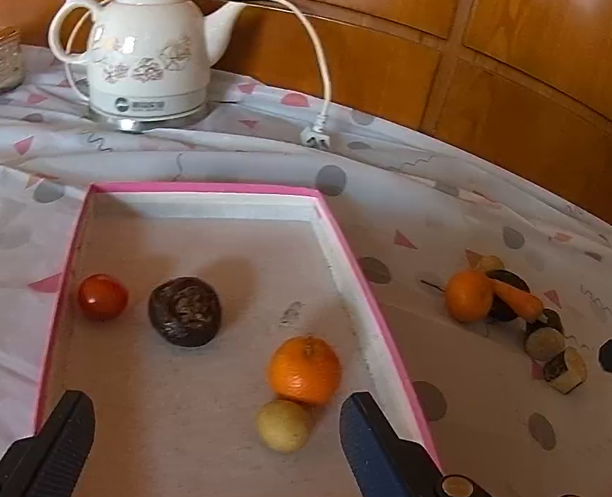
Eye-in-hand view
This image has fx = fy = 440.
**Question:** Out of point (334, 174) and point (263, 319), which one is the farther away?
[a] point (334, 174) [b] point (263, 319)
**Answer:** [a]

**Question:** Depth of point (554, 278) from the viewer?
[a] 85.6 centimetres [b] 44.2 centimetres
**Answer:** [b]

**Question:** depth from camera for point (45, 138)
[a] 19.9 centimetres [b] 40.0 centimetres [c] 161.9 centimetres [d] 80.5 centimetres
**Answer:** [b]

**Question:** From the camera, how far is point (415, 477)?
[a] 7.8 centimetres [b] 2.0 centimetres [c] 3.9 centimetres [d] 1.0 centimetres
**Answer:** [a]

